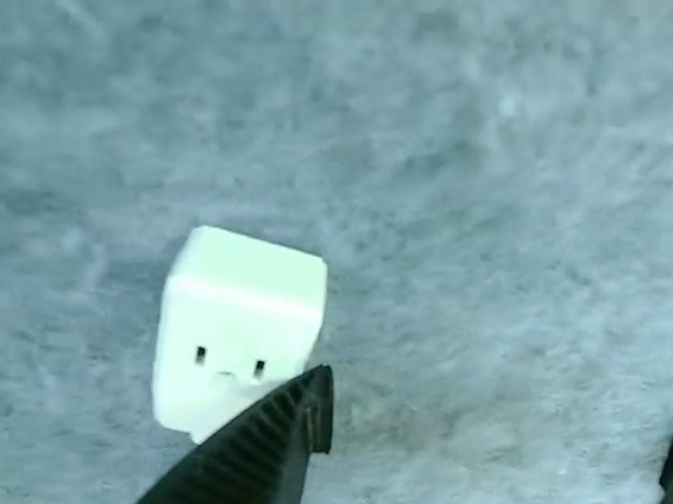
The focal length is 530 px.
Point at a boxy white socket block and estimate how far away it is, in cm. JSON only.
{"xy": [243, 296], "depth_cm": 10.6}
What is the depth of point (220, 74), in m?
0.094
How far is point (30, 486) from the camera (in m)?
0.172
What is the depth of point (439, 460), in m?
0.177
